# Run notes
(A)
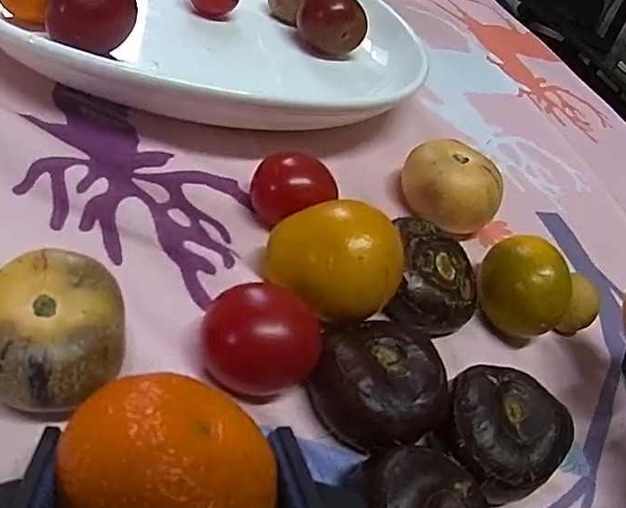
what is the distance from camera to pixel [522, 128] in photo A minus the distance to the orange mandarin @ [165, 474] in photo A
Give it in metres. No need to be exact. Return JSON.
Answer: {"answer_m": 0.28}
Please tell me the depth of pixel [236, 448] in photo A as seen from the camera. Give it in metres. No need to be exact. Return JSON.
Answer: {"answer_m": 0.09}
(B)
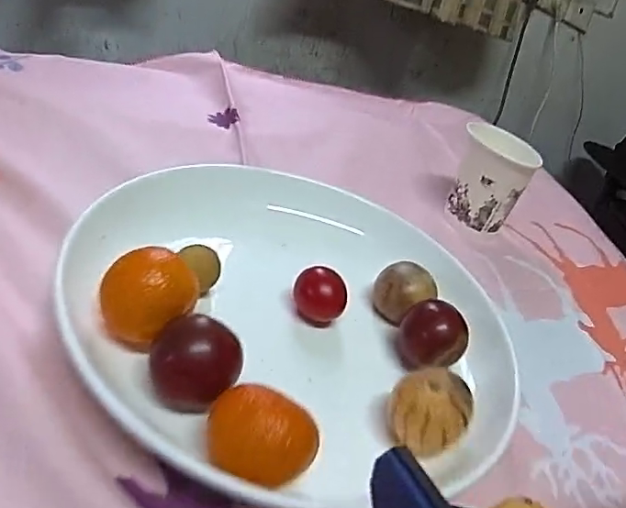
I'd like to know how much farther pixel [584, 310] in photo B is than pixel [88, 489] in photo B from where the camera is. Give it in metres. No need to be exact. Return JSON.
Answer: {"answer_m": 0.24}
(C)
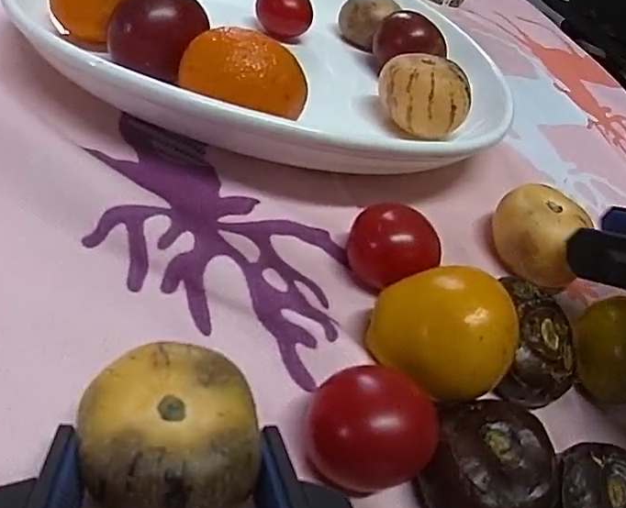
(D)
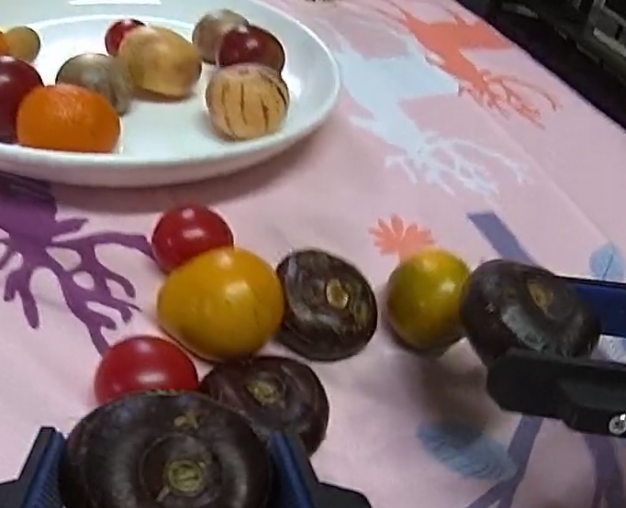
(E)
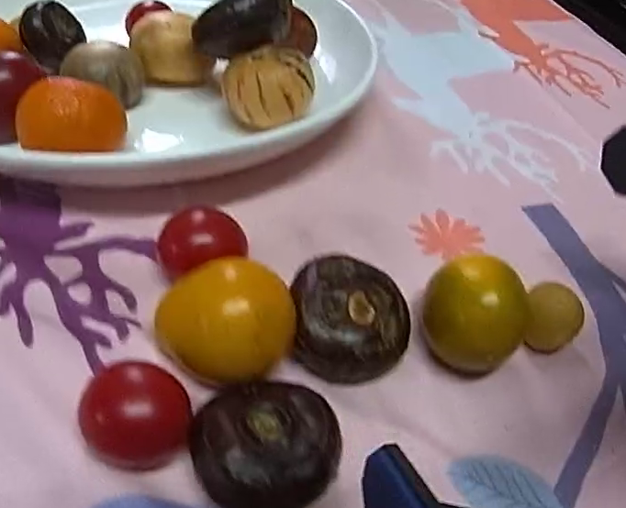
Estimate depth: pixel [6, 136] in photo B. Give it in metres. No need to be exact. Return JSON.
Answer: {"answer_m": 0.36}
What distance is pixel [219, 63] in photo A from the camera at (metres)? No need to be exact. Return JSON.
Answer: {"answer_m": 0.26}
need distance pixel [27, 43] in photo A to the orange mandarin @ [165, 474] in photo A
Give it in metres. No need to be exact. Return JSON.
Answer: {"answer_m": 0.16}
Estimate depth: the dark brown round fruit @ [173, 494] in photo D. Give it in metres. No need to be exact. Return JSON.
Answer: {"answer_m": 0.09}
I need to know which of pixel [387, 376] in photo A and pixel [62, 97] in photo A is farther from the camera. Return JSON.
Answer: {"answer": "pixel [62, 97] in photo A"}
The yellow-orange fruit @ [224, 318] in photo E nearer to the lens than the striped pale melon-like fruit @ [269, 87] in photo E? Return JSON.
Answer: {"answer": true}
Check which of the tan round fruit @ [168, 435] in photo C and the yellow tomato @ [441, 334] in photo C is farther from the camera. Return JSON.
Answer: {"answer": "yellow tomato"}
